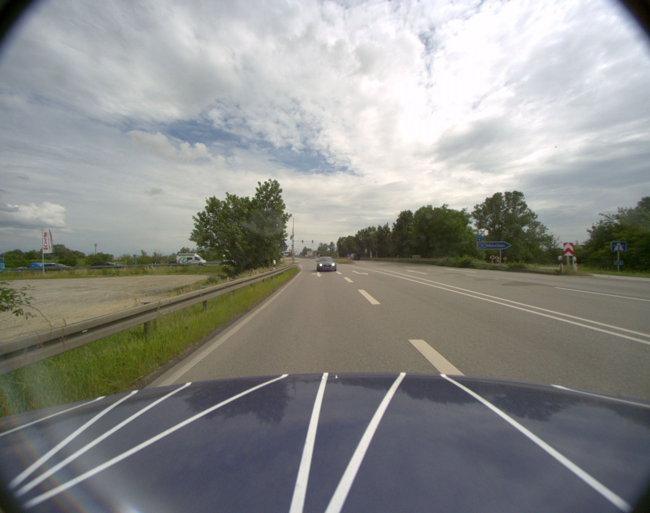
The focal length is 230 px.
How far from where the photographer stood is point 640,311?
580 centimetres

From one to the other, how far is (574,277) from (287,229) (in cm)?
2012

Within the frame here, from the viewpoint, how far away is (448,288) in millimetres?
10385

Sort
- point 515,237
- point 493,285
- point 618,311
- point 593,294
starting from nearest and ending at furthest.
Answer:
point 618,311, point 593,294, point 493,285, point 515,237

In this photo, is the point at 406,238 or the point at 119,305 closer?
the point at 119,305

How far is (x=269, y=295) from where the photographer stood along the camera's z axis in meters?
9.50

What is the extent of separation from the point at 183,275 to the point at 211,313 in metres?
36.2

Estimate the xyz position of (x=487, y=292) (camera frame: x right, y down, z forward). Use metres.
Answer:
(6.40, 1.34, 9.08)

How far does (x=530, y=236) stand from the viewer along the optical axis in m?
52.2

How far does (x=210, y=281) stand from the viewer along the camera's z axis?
26.1m

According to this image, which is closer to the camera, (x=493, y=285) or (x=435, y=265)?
(x=493, y=285)

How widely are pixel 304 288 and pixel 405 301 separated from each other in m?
5.69

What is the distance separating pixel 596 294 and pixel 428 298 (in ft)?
20.0

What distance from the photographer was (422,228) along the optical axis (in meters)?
32.0

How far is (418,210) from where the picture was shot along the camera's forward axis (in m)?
34.3

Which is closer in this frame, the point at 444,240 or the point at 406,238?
the point at 444,240

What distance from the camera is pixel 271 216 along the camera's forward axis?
2169 centimetres

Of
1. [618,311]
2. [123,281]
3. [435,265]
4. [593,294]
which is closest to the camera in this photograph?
[618,311]

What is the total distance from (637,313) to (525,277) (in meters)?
8.60

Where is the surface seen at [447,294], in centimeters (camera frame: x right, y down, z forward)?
(471, 137, 886)

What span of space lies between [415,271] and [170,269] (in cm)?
4177

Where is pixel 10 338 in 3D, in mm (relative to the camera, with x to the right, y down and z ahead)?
(-2769, 691, 1999)

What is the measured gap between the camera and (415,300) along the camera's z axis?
794cm
